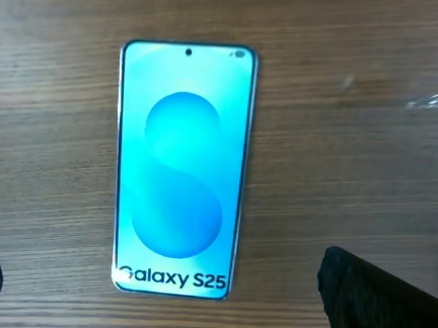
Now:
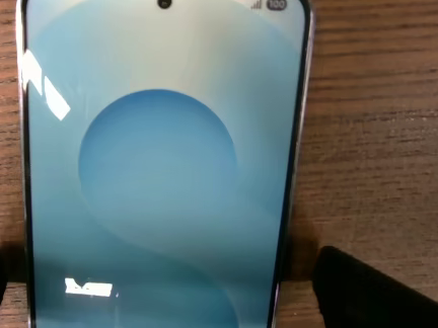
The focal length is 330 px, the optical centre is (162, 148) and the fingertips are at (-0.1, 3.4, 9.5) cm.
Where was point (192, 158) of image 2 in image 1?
[199, 124]
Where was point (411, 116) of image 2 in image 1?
[308, 107]
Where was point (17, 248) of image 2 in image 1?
[110, 169]
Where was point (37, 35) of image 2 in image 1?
[129, 66]
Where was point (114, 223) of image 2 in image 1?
[160, 156]
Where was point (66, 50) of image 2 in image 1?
[143, 73]
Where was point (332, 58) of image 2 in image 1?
[268, 78]
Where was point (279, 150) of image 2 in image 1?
[241, 121]
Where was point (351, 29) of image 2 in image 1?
[278, 64]
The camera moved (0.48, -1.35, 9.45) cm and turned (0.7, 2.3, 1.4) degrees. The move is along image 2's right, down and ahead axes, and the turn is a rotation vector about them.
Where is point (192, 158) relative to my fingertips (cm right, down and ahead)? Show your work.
Match in image 1: (199, 124)
Lens distortion: small
Without the rotation = (199, 124) rotated by (-0.7, -2.3, -1.4) degrees = (185, 127)
Parallax in y = 127 - 158 = -31 px
Pixels from centre = 127 - 148 = -21 px
Depth = (focal length * move down - pixels from centre * move ahead) / parallax = (330 * (-1.35) - (-21) * 9.45) / (-31) = (-445.5 - (-198.45)) / (-31) = -247.05 / (-31) = 8.0 cm
Right of the camera = (x - centre x) * depth / focal length = (192 - 162) * 8.0 / 330 = 0.7 cm
Down from the camera = (y - centre y) * depth / focal length = (158 - 148) * 8.0 / 330 = 0.2 cm
From the fingertips = (right, down, depth) - fingertips = (0.7, 0.2, 8.0) - (-0.1, 3.4, 9.5) = (0.8, -3.2, -1.5) cm
Is that point where the fingertips would close? no
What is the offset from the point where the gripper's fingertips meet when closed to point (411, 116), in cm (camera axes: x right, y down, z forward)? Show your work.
Match in image 1: (308, 107)
Lens distortion: small
Without the rotation = (308, 107) rotated by (-0.7, -2.3, -1.4) degrees = (291, 108)
Parallax in x = 291 - 411 = -120 px
Pixels from centre = 291 - 162 = 129 px
Depth = (focal length * move right - pixels from centre * move ahead) / parallax = (330 * 0.48 - 129 * 9.45) / (-120) = (158.4 - 1219.05) / (-120) = -1060.65 / (-120) = 8.8 cm
Right of the camera = (x - centre x) * depth / focal length = (411 - 162) * 8.8 / 330 = 6.6 cm
Down from the camera = (y - centre y) * depth / focal length = (116 - 148) * 8.8 / 330 = -0.9 cm
From the fingertips = (right, down, depth) - fingertips = (6.6, -0.9, 8.8) - (-0.1, 3.4, 9.5) = (6.7, -4.3, -0.7) cm
Is that point where the fingertips would close? no
